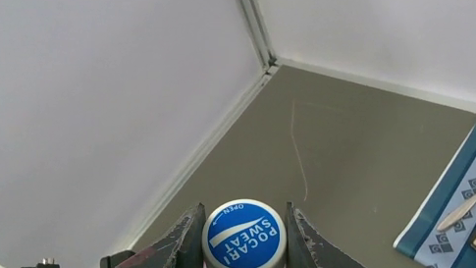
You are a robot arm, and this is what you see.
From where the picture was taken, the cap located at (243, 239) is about 0.125 m away.
